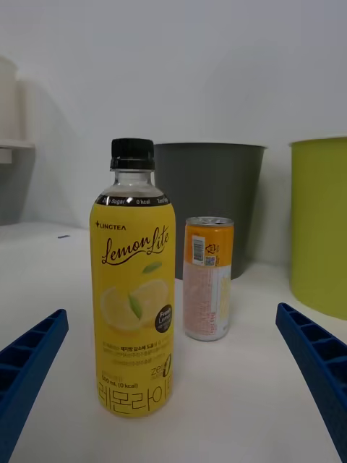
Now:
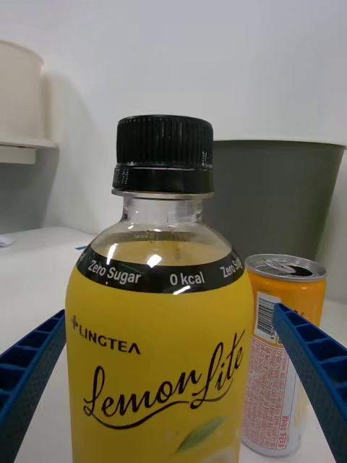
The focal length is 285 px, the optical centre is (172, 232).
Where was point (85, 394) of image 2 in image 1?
[102, 254]
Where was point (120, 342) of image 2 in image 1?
[117, 226]
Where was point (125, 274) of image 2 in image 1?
[118, 200]
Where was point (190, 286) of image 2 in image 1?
[144, 204]
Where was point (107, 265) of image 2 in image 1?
[110, 198]
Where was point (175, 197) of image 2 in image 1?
[138, 171]
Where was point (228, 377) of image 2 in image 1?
[162, 244]
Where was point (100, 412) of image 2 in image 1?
[110, 259]
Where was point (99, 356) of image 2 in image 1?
[109, 234]
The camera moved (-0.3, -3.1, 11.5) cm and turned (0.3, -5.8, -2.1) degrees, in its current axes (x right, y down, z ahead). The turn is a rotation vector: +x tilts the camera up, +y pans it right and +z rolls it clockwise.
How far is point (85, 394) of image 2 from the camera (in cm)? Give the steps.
Match in image 1: (102, 254)
Lens distortion: small
With the camera's turn undone = (102, 254) rotated by (-0.3, 5.8, 2.1) degrees = (131, 253)
Parallax in y = 253 - 394 = -141 px
Pixels from centre = 253 - 232 = 21 px
Depth = (focal length * move down - pixels from centre * move ahead) / parallax = (285 * (-3.1) - 21 * 11.5) / (-141) = (-883.5 - 241.5) / (-141) = -1125 / (-141) = 8.0 cm
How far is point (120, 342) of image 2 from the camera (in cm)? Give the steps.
Match in image 1: (117, 226)
Lens distortion: small
With the camera's turn undone = (117, 226) rotated by (-0.3, 5.8, 2.1) degrees = (147, 226)
Parallax in y = 226 - 342 = -116 px
Pixels from centre = 226 - 232 = -6 px
Depth = (focal length * move down - pixels from centre * move ahead) / parallax = (285 * (-3.1) - (-6) * 11.5) / (-116) = (-883.5 - (-69)) / (-116) = -814.5 / (-116) = 7.0 cm
